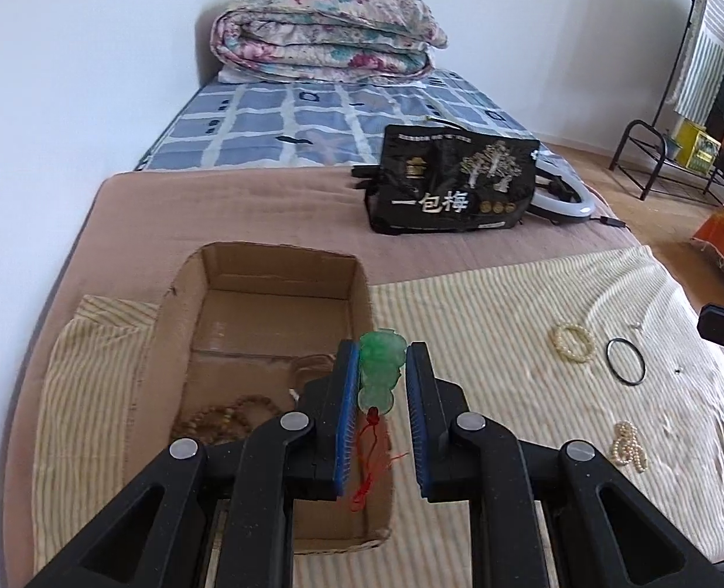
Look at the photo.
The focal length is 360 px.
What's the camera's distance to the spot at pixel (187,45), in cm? Close to 72.1 centimeters.
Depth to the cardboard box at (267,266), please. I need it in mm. Somewhere near 350 millimeters.
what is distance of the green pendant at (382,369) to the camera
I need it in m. Its depth is about 0.118 meters.
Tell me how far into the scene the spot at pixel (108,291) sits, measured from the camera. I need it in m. Estimated at 0.343 meters.
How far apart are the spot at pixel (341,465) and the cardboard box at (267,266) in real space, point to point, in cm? ~29.7 centimeters
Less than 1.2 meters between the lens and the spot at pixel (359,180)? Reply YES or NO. YES
